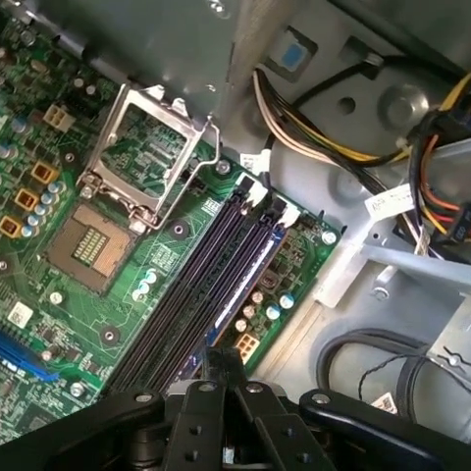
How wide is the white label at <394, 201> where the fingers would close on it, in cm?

Around 1.3 cm across.

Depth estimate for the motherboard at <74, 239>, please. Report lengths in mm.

Somewhere near 222 mm.

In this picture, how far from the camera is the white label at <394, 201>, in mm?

It's about 192 mm away.

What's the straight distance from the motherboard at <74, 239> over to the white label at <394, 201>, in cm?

Straight line: 17.3 cm.

